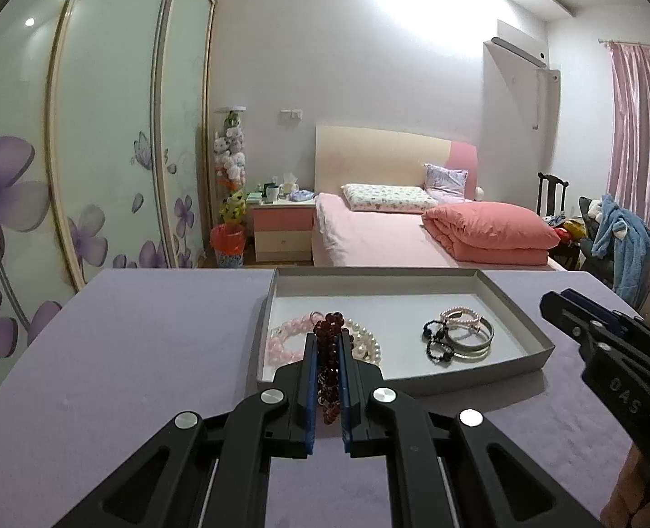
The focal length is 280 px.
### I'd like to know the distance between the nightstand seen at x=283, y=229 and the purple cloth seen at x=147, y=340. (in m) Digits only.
1.77

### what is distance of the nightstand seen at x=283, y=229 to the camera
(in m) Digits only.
2.01

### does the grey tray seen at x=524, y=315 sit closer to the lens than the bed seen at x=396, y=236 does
Yes

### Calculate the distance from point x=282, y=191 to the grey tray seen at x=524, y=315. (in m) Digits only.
1.96

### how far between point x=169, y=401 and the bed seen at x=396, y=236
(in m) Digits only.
1.41

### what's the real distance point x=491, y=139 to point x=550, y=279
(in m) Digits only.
2.36

